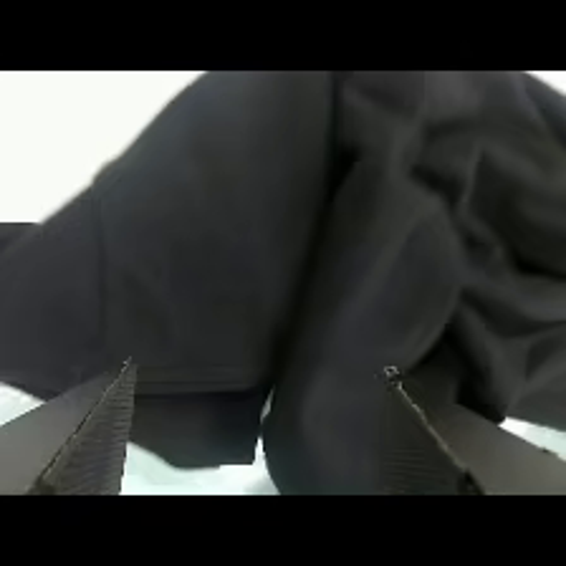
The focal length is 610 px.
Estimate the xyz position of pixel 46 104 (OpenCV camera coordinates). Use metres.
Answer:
(-0.085, -0.074, 0.237)

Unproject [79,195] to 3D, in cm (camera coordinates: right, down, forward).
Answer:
(-7.6, -4.0, 24.9)

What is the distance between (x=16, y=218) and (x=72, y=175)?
0.028 m

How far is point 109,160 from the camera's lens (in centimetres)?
25.4

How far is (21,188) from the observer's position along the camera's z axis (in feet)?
0.782

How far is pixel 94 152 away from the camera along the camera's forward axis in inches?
9.84

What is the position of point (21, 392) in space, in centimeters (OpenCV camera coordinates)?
(-10.3, 4.2, 25.7)

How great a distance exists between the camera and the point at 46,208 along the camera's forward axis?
0.805 feet

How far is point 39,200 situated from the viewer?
0.796 ft

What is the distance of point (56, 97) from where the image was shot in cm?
23.8

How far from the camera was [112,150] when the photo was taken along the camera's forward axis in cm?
25.4

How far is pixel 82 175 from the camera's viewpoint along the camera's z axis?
249mm

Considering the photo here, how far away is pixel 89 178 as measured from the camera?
25.1 cm

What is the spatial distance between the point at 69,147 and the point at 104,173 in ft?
0.055
